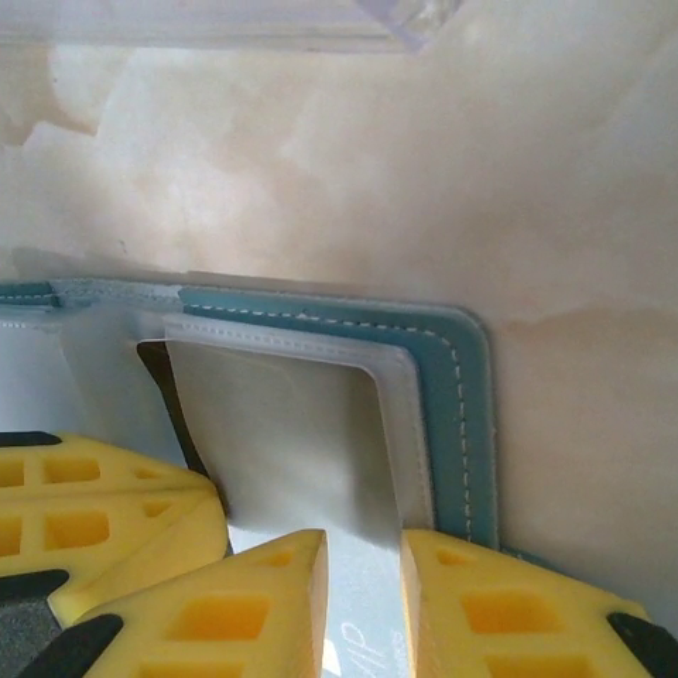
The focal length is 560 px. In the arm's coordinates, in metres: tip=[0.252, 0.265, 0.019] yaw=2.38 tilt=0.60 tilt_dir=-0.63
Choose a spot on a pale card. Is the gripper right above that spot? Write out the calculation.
Pale card: pixel (286, 439)
Where the gripper would land: (379, 539)
Gap right in the picture ≈ -0.019 m
Gap up in the picture ≈ 0.014 m
Picture right, in the arm's axes = (cos(yaw), sin(yaw)) = (cos(2.38), sin(2.38)) = (-0.724, 0.690)
Picture up, in the arm's axes = (-sin(yaw), cos(yaw)) = (-0.690, -0.724)
Move = gap right × picture right + gap up × picture up = -0.019 × (-0.724, 0.690) + 0.014 × (-0.690, -0.724) = (0.004, -0.023) m
Goal = tip + move = (0.252, 0.265) + (0.004, -0.023) = (0.256, 0.242) m
Distance to move = √(0.004² + (-0.023)²) = 0.023 m
Lined up (within 0.02 m)? 0.023 ≥ 0.02, so no
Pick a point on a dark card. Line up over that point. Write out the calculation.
Dark card: pixel (175, 415)
Where the gripper would land: (379, 539)
Gap right in the picture ≈ -0.052 m
Gap up in the picture ≈ 0.005 m
Picture right, in the arm's axes = (cos(yaw), sin(yaw)) = (cos(2.38), sin(2.38)) = (-0.724, 0.690)
Picture up, in the arm's axes = (-sin(yaw), cos(yaw)) = (-0.690, -0.724)
Move = gap right × picture right + gap up × picture up = -0.052 × (-0.724, 0.690) + 0.005 × (-0.690, -0.724) = (0.034, -0.039) m
Goal = tip + move = (0.252, 0.265) + (0.034, -0.039) = (0.286, 0.226) m
Distance to move = √(0.034² + (-0.039)²) = 0.052 m
Lined up already (within 0.02 m)? 0.052 ≥ 0.02, so no
